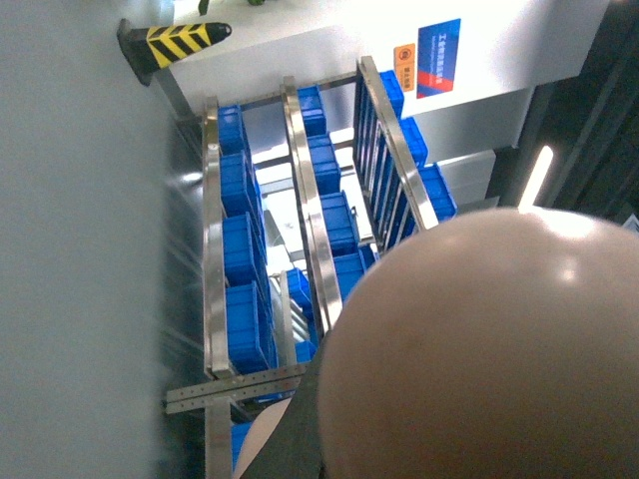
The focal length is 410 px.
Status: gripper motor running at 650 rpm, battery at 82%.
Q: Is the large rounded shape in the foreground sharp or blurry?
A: Blurry
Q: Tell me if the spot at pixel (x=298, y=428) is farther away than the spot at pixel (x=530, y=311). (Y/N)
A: Y.
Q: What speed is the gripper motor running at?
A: 650 rpm
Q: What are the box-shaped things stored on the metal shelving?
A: Plastic storage bins
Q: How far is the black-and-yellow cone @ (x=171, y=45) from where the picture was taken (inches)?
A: 97.8 inches from the camera.
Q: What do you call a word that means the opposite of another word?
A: An antonym
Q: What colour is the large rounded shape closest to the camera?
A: It is a brownish beige.
